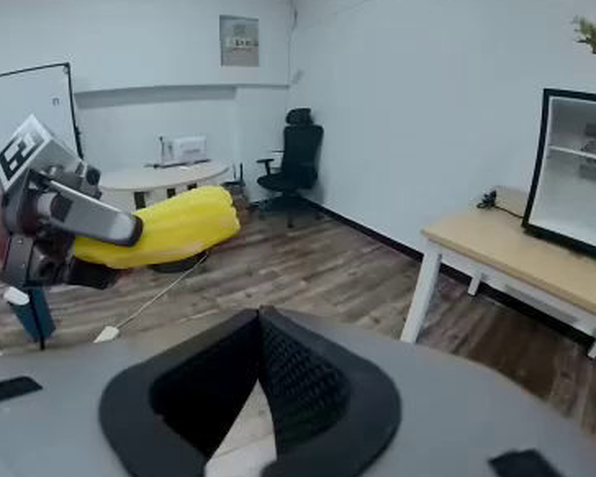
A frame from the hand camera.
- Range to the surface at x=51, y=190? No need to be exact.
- 15 centimeters
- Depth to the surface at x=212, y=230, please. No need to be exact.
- 19 centimeters
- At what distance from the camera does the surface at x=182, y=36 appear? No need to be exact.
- 170 centimeters
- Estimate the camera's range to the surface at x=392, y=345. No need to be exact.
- 8 centimeters
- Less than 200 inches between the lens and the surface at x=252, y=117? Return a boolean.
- true
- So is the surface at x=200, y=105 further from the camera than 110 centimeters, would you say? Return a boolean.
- true
